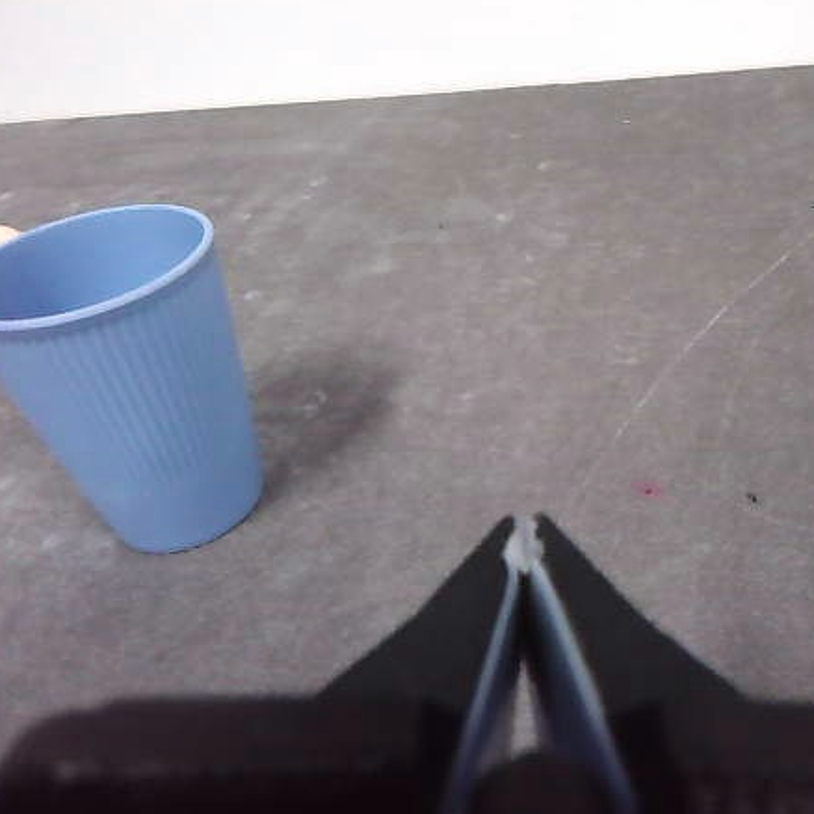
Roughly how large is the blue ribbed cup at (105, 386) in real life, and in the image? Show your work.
True size ≈ 12.1 cm
Opposite edges: (69, 218), (141, 549)
Size in the image = sqrt((141 - 69)^2 + (549 - 218)^2) = 339 px
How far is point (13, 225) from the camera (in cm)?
59.4
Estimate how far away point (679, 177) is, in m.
0.53
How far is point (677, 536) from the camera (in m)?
0.28
